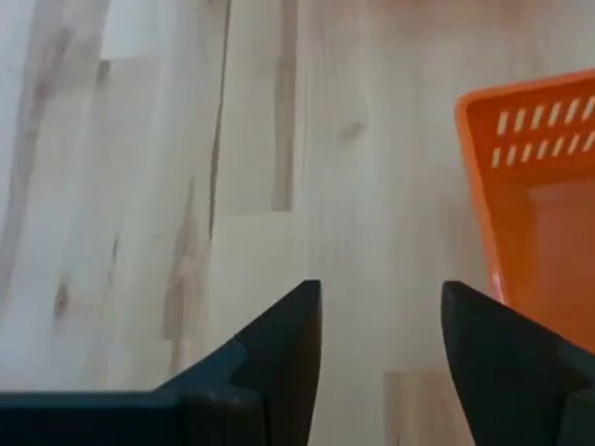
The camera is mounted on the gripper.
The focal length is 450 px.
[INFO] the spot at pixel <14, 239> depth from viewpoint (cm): 28
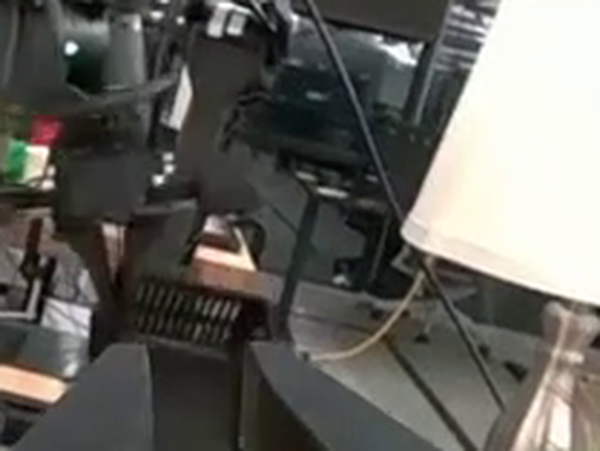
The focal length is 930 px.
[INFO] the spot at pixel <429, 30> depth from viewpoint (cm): 499
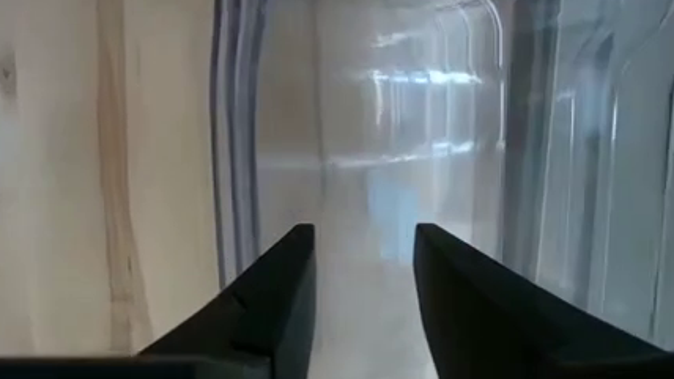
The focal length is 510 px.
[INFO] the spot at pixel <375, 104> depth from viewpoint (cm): 29
